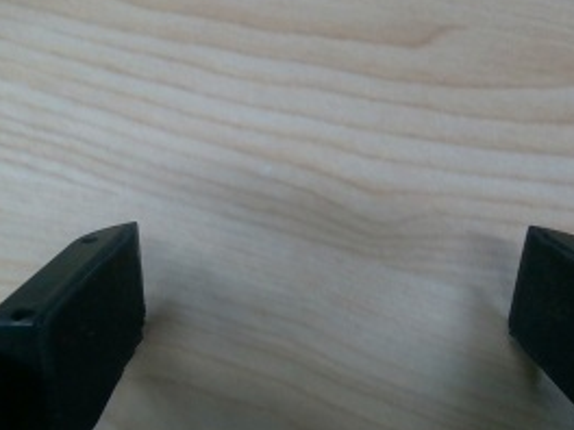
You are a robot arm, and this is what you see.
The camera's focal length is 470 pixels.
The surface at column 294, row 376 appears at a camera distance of 98 millimeters.
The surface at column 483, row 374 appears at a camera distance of 98 millimeters.
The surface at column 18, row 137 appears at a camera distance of 126 millimeters.
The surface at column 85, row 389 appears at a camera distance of 69 millimeters.
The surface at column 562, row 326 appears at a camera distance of 79 millimeters.
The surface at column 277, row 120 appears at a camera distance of 129 millimeters.
